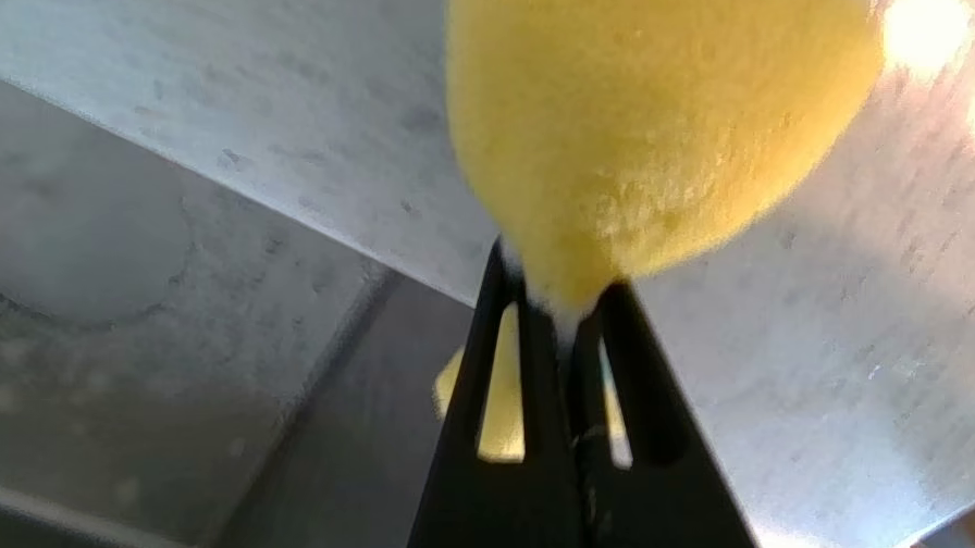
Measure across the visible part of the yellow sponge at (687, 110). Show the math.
Actual size ≈ 6.1 cm
Opposite edges: (449, 110), (856, 110)
Apparent size = 856 − 449 = 407 px
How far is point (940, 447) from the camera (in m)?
0.165
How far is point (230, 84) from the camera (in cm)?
12.4
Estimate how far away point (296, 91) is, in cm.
12.5
